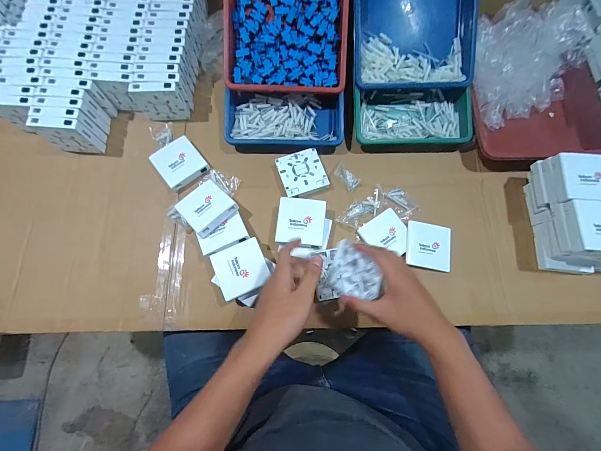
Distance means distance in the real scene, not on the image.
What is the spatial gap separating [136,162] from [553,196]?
31.37 inches

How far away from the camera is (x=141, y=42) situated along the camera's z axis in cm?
56.3

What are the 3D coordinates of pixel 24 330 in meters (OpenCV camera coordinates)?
(-0.472, 0.179, 0.483)

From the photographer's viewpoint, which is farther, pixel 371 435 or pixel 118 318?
pixel 118 318

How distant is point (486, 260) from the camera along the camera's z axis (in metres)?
0.543

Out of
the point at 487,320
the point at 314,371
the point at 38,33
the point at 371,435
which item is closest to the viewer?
the point at 371,435

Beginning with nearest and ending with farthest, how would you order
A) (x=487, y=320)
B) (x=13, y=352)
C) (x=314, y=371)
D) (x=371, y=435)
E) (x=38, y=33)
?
1. (x=371, y=435)
2. (x=314, y=371)
3. (x=487, y=320)
4. (x=38, y=33)
5. (x=13, y=352)

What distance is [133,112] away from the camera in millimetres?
621

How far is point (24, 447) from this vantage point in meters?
1.015

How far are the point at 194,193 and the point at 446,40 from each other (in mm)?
600

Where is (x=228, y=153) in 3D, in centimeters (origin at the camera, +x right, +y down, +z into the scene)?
(-15.2, -15.2, 59.3)

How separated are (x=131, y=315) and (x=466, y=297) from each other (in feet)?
1.990

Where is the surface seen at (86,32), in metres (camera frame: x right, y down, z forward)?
(-0.429, -0.386, 0.566)

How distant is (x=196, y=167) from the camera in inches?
22.15

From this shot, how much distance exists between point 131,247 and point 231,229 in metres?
0.203

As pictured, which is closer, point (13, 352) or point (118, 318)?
point (118, 318)

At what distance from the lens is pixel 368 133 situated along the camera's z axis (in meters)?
0.584

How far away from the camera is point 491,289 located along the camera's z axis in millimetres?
526

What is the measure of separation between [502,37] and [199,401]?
82.3 cm

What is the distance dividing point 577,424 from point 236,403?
152.4cm

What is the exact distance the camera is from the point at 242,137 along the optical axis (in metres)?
0.578

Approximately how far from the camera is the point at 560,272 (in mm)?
522

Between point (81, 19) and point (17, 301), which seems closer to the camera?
point (17, 301)
